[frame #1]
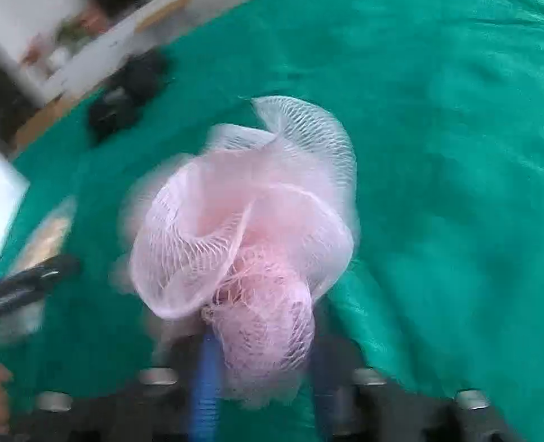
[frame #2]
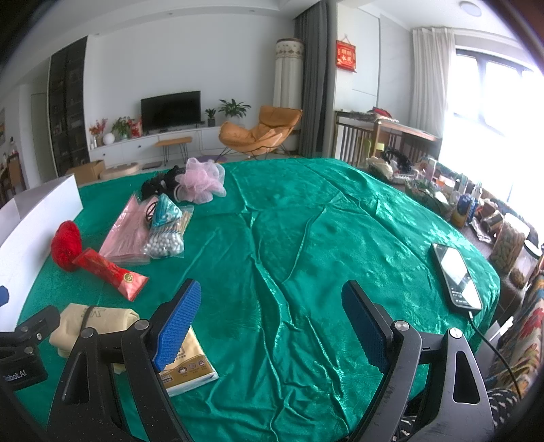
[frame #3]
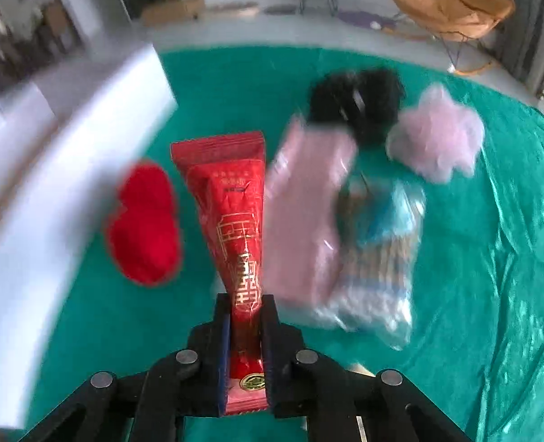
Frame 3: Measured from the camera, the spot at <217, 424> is 15.7 cm away.
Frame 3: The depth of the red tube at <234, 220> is 10.9 cm.
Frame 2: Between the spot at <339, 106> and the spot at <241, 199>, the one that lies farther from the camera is the spot at <339, 106>.
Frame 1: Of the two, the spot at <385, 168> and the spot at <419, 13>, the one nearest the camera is the spot at <385, 168>.
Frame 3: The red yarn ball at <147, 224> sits 20.1 cm from the camera.
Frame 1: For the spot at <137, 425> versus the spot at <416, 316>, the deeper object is the spot at <416, 316>.
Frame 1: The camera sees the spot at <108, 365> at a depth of 16.3 cm.
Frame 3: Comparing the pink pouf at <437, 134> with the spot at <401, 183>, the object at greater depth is the spot at <401, 183>.
